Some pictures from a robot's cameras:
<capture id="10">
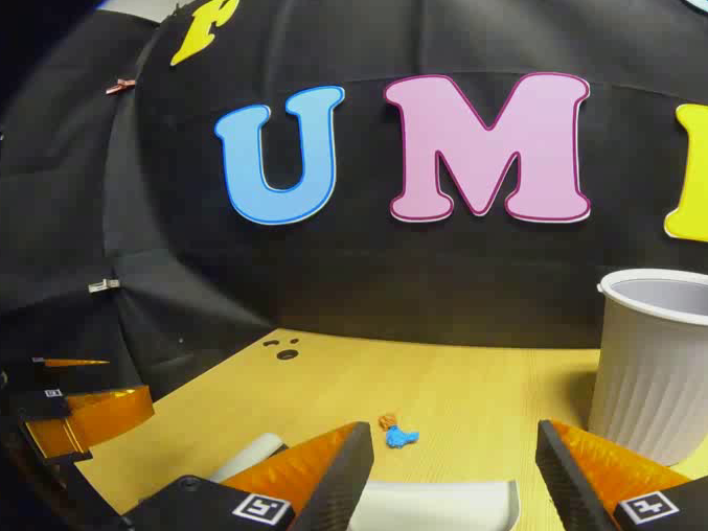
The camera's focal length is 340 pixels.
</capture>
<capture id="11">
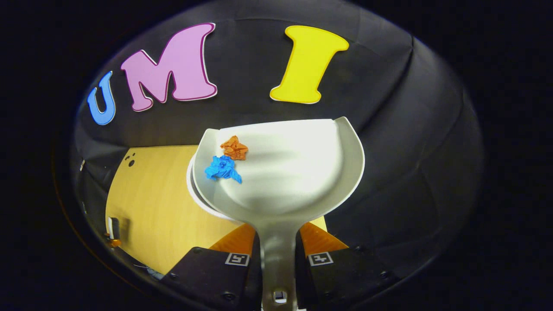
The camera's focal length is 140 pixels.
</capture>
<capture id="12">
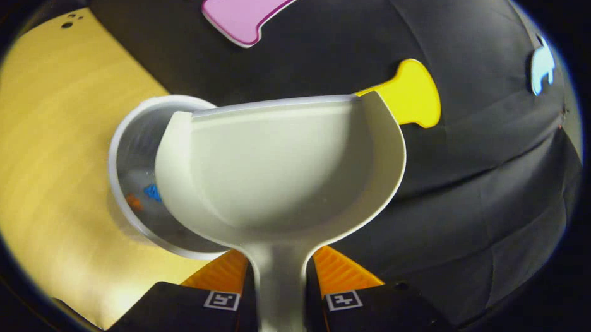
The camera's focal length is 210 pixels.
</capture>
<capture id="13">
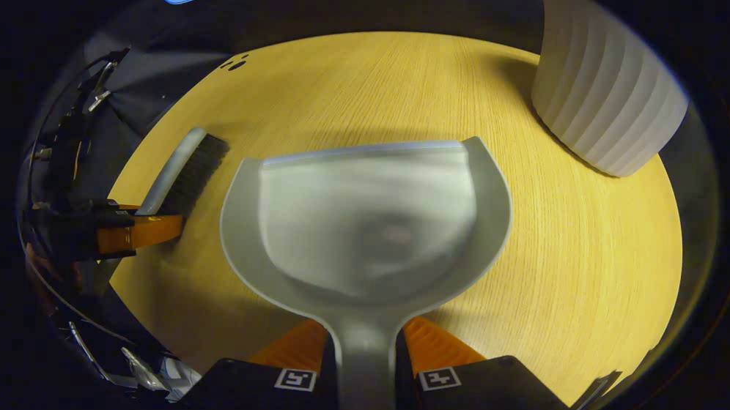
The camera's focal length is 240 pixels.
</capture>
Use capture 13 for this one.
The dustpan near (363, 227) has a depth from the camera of 17.9 cm.
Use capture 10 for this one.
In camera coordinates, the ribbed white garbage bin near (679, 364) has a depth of 17.5 cm.
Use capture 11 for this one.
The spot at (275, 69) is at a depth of 29.8 cm.
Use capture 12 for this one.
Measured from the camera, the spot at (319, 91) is 37.2 cm away.
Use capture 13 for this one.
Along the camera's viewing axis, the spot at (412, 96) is 26.0 cm out.
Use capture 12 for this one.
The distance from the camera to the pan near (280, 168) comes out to 16.0 cm.
